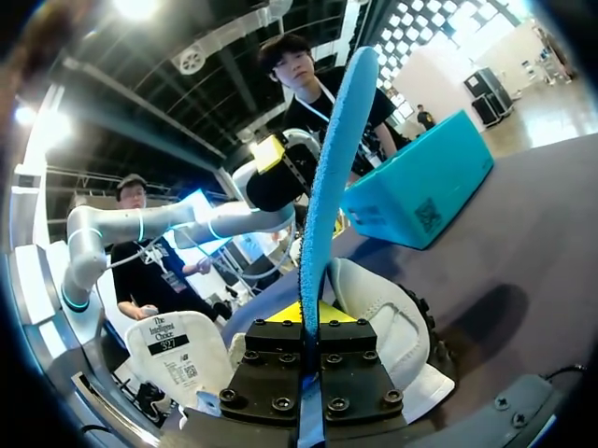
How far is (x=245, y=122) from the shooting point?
18.797ft

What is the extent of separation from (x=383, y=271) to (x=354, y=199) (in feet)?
0.585

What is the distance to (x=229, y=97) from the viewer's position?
4413 mm

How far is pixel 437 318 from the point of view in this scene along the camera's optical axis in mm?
149

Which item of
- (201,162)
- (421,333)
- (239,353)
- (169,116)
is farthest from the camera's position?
(201,162)

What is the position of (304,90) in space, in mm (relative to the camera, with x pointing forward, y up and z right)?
(618, 536, -31)

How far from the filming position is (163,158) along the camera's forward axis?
4163 millimetres

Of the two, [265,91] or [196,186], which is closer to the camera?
[265,91]

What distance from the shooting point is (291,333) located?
7.6 cm

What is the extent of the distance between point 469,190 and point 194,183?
7.175m

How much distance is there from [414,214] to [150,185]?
22.290 ft

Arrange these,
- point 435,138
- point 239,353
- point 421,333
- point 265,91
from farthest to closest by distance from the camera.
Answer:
point 265,91 > point 435,138 > point 239,353 > point 421,333

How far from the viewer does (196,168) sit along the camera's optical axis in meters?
5.548

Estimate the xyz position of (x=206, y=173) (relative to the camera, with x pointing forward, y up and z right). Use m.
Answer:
(5.962, 1.971, -3.705)

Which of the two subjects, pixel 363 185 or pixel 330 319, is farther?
pixel 363 185

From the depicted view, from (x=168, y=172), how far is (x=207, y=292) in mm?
4195

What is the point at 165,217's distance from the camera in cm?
52.5

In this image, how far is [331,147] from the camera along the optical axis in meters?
0.077

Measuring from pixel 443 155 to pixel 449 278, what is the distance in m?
0.214

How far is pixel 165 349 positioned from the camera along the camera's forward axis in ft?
0.312

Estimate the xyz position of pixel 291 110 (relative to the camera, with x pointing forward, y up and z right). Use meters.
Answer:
(0.740, 0.517, -0.088)

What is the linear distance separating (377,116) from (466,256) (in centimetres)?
67.0

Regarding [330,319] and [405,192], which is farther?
[405,192]
